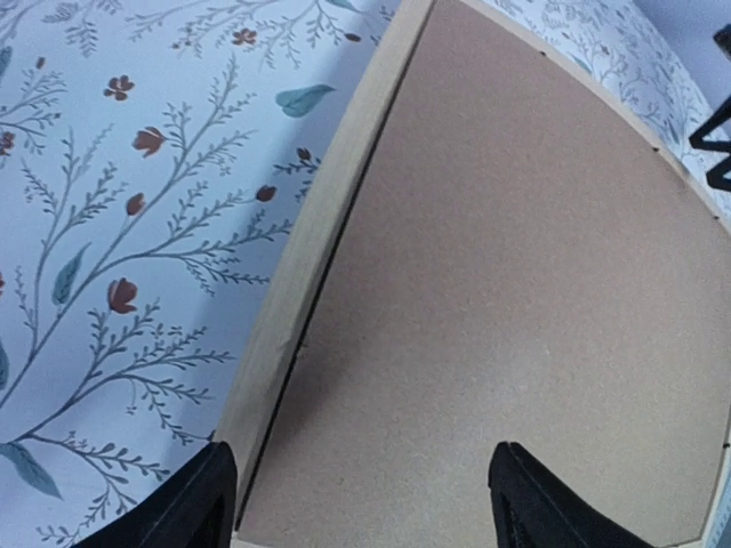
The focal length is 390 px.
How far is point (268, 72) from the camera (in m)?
0.185
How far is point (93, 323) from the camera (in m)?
0.141
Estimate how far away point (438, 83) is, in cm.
20.0
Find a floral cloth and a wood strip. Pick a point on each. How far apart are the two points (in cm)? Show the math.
Floral cloth: at (168, 126), depth ~ 16.5 cm
Wood strip: at (259, 379), depth ~ 15.0 cm
Difference across the image ~ 12.6 cm
Depth difference = 16.5 - 15.0 = 1.5 cm
Distance = sqrt(difference across the image**2 + depth difference**2) = sqrt(12.6**2 + 1.5**2) = 12.7 cm
